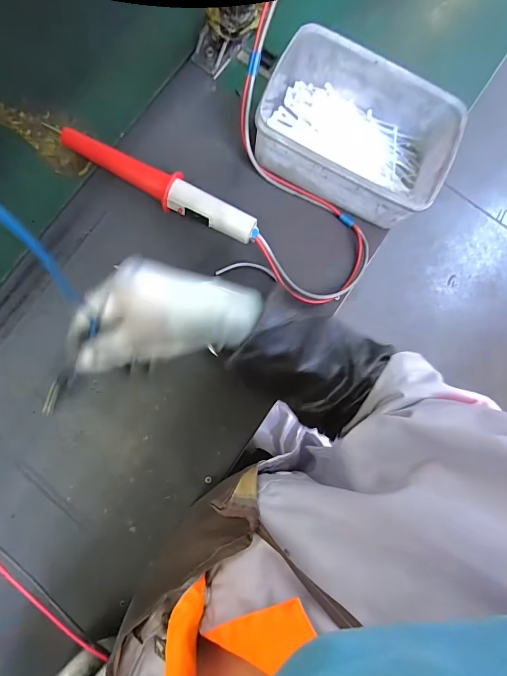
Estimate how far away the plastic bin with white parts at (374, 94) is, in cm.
43.3
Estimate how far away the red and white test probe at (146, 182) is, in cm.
42.3
